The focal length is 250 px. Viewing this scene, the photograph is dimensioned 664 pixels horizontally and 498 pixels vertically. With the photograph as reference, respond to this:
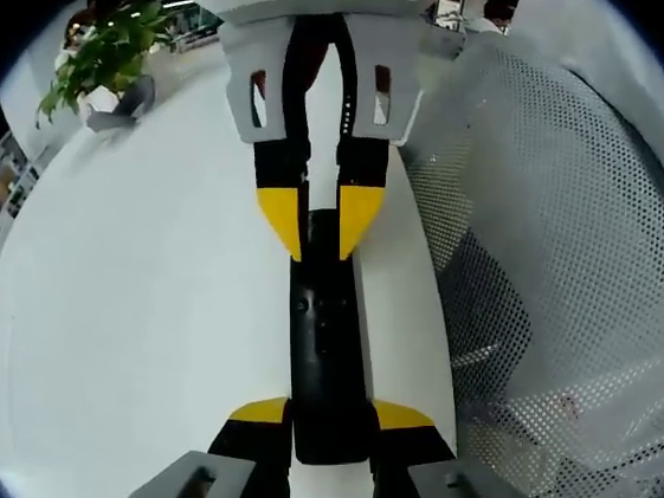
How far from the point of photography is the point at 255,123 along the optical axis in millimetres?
105

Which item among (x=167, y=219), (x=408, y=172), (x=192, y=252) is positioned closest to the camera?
(x=192, y=252)

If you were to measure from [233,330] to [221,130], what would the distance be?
0.25 metres

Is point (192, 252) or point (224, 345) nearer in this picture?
point (224, 345)

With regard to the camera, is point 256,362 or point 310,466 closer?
point 310,466

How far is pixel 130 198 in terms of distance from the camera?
21.2 centimetres

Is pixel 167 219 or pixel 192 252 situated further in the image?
pixel 167 219

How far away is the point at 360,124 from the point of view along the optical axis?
0.10 m

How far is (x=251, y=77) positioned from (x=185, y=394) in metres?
0.18

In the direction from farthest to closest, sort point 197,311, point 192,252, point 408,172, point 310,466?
1. point 408,172
2. point 192,252
3. point 197,311
4. point 310,466

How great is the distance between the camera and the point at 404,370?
0.408 ft

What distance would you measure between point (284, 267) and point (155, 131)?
1.155ft

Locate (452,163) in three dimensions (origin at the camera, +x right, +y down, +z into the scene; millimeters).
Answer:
(98, -73, 182)

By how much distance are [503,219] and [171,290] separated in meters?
0.24

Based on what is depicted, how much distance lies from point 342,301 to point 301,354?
3.6 centimetres

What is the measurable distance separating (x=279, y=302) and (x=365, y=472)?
11.3 centimetres

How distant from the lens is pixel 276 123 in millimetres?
105

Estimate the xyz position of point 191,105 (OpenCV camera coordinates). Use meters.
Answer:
(-0.241, -0.256, 0.333)

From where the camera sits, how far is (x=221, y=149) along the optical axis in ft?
0.78

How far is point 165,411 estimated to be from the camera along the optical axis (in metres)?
0.11

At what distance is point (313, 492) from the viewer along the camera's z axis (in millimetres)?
86

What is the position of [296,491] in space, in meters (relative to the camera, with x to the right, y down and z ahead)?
(-0.020, 0.129, 0.086)

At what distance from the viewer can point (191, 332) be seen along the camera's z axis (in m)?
0.14
